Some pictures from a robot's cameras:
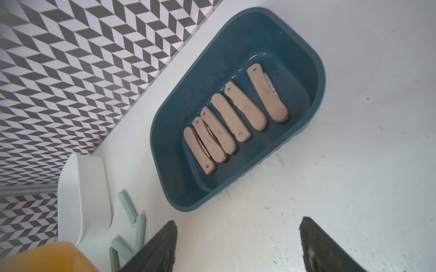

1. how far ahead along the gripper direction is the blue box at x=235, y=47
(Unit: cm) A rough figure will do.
21 centimetres
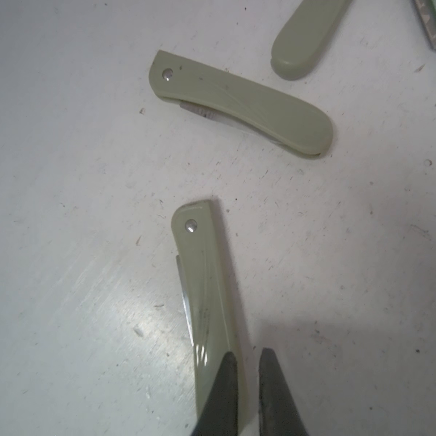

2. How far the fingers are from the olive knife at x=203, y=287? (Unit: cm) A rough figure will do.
3 centimetres
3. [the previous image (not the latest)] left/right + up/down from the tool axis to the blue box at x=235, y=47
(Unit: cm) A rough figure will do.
right by 1 centimetre, up by 10 centimetres
